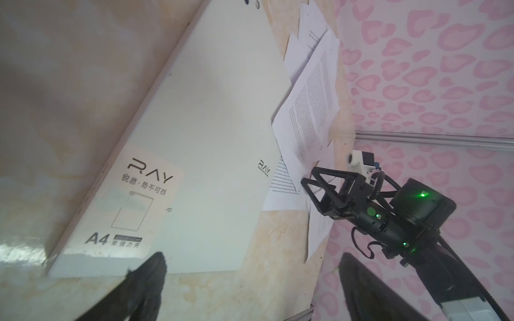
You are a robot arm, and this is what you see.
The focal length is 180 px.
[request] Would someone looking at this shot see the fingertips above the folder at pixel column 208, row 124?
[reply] No.
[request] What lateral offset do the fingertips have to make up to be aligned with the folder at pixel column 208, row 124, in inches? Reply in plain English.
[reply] The side-to-side move that centers the gripper on the folder at pixel column 208, row 124 is 1.8 inches to the left.
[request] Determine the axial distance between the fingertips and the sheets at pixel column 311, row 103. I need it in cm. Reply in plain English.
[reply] Looking down the gripper's axis, the fingertips are behind the sheets at pixel column 311, row 103 by 36.2 centimetres.
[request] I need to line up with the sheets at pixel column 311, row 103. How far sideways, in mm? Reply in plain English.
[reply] The TCP must translate sideways to align with the sheets at pixel column 311, row 103, by 147 millimetres to the right.
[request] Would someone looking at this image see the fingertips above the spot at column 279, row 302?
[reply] Yes.
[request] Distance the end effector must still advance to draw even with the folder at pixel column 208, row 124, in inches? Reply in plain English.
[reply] The folder at pixel column 208, row 124 lies ahead of the gripper tips, along the gripper axis, by 5.6 inches.
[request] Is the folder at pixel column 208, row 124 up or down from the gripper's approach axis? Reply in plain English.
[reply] In gripper coordinates, the vertical direction toward the folder at pixel column 208, row 124 is up.
